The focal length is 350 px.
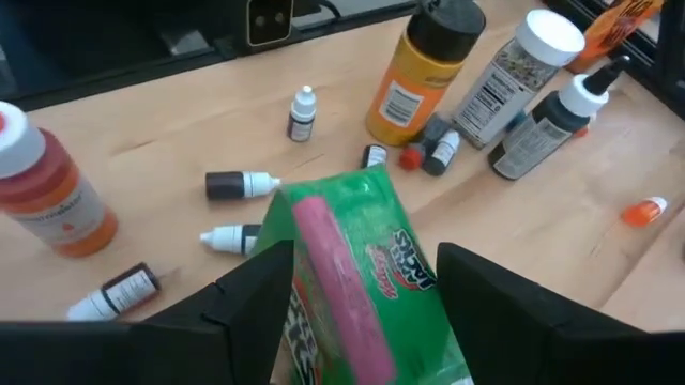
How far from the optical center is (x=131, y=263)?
0.659 feet

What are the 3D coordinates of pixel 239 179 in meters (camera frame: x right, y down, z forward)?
(-0.065, -0.010, 0.226)

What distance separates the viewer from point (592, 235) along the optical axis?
11.64 inches

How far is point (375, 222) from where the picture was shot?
0.11 metres

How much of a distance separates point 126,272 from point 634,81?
0.58m

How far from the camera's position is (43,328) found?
0.03 meters

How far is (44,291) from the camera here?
7.27 inches

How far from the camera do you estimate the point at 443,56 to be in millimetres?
215

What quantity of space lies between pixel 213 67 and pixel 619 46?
1.635 feet

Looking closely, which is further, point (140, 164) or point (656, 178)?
point (656, 178)

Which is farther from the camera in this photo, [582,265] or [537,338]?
[582,265]

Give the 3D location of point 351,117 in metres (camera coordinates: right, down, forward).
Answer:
(0.010, -0.066, 0.297)

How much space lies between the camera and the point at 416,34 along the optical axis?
21.6 centimetres

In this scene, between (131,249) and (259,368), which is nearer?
(259,368)

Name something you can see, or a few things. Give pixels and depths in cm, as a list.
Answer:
- green packet (359, 272): 9.9 cm

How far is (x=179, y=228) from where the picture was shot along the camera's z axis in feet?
0.71

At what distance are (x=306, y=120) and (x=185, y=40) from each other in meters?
0.50

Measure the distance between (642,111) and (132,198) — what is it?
0.54 meters
